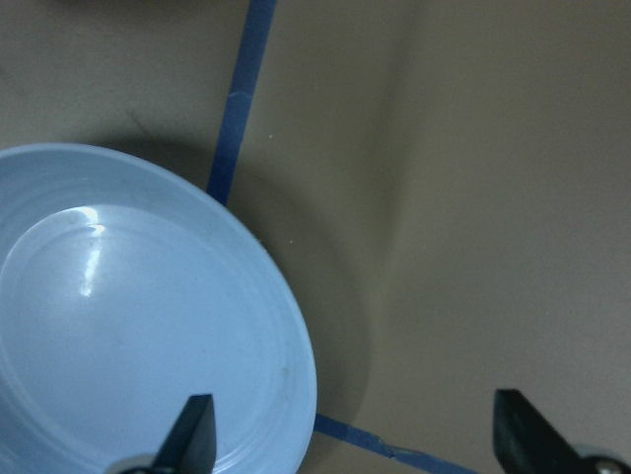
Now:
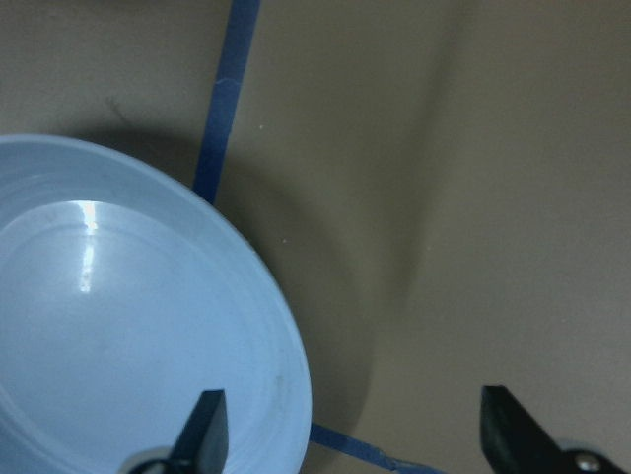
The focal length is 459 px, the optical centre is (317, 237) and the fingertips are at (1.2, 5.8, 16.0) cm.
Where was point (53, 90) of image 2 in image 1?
[77, 102]
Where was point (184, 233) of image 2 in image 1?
[199, 234]
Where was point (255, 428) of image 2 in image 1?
[262, 418]
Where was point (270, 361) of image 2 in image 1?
[277, 354]
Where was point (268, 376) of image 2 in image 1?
[275, 368]
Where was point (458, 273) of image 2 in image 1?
[449, 269]
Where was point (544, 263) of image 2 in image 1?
[529, 260]
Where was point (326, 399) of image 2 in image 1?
[329, 390]
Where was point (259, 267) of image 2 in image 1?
[269, 264]
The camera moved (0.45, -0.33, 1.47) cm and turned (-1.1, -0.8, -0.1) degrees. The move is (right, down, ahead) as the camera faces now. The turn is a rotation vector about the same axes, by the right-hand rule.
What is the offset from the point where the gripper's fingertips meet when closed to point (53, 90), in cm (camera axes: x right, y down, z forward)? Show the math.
Match in image 1: (77, 102)
Lens distortion: small
Corrected for the turn = (77, 102) rotated by (1.1, 0.8, 0.1) degrees = (84, 93)
Disparity in x = 84 - 53 = 31 px
Pixels from centre = 84 - 317 = -233 px
Depth = (focal length * move right - pixels from centre * move ahead) / disparity = (459 * 0.45 - (-233) * 1.47) / 31 = (206.55 - (-342.51)) / 31 = 549.06 / 31 = 17.7 cm
Right of the camera = (x - centre x) * depth / focal length = (53 - 317) * 17.7 / 459 = -10.2 cm
Down from the camera = (y - centre y) * depth / focal length = (90 - 237) * 17.7 / 459 = -5.7 cm
Offset = (right, down, depth) - fingertips = (-10.2, -5.7, 17.7) - (1.2, 5.8, 16.0) = (-11.4, -11.5, 1.7) cm
Between the fingers? no
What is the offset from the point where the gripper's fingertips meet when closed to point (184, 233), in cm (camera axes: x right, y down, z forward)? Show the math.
Match in image 1: (199, 234)
Lens distortion: small
Corrected for the turn = (199, 234) rotated by (1.1, 0.8, 0.1) degrees = (206, 225)
Disparity in x = 206 - 184 = 22 px
Pixels from centre = 206 - 317 = -111 px
Depth = (focal length * move right - pixels from centre * move ahead) / disparity = (459 * 0.45 - (-111) * 1.47) / 22 = (206.55 - (-163.17)) / 22 = 369.72 / 22 = 16.8 cm
Right of the camera = (x - centre x) * depth / focal length = (184 - 317) * 16.8 / 459 = -4.9 cm
Down from the camera = (y - centre y) * depth / focal length = (233 - 237) * 16.8 / 459 = -0.1 cm
Offset = (right, down, depth) - fingertips = (-4.9, -0.1, 16.8) - (1.2, 5.8, 16.0) = (-6.1, -5.9, 0.8) cm
Between the fingers? no
